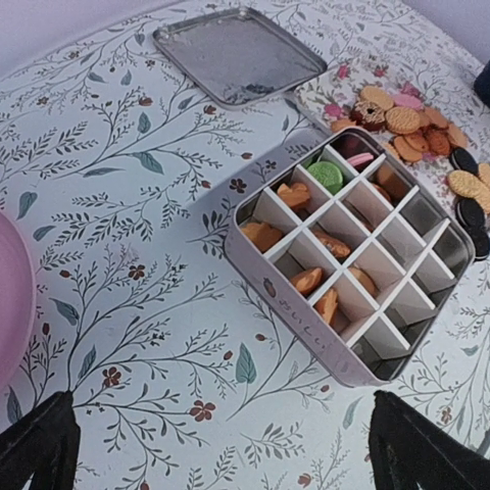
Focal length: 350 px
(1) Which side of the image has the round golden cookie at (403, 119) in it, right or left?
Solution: Right.
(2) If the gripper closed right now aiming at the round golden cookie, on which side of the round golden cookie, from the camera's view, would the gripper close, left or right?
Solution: Left.
